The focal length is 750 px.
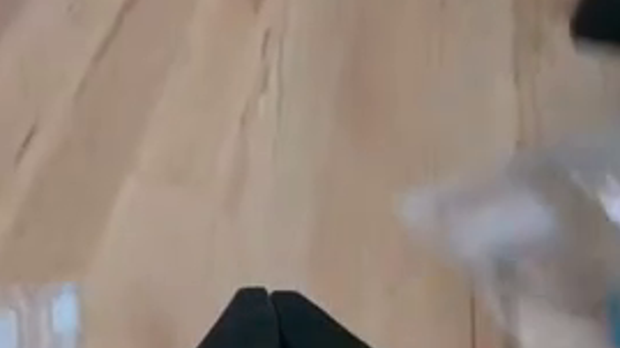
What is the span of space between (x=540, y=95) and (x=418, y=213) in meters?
0.11

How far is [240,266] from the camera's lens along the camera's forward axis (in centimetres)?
31.4

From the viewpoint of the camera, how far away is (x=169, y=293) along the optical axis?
30.1 cm

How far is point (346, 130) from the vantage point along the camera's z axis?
374mm

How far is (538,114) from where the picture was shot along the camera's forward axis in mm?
394

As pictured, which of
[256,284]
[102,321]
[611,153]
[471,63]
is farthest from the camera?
[471,63]

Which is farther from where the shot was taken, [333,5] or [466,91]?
[333,5]

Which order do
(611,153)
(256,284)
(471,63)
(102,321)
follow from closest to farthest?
(102,321) → (256,284) → (611,153) → (471,63)

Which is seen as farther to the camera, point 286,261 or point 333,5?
point 333,5

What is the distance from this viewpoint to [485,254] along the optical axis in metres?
0.33

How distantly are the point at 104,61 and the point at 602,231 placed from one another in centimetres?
25.6

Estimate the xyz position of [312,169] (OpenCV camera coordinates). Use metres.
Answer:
(0.000, -0.002, 0.355)

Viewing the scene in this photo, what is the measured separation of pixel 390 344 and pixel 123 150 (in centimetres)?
15.3

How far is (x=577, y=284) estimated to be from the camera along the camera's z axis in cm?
32.5

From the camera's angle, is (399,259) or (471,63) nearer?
(399,259)

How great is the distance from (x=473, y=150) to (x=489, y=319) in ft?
0.30

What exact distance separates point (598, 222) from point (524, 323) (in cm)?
6.9

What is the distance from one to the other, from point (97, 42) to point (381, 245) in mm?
194

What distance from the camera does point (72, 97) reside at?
1.219 feet

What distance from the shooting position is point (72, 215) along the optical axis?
0.32m

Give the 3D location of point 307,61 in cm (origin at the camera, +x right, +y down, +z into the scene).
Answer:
(-0.3, -6.0, 40.6)

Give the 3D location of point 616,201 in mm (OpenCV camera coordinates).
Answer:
(137, 13, 360)

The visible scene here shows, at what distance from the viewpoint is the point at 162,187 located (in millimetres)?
338
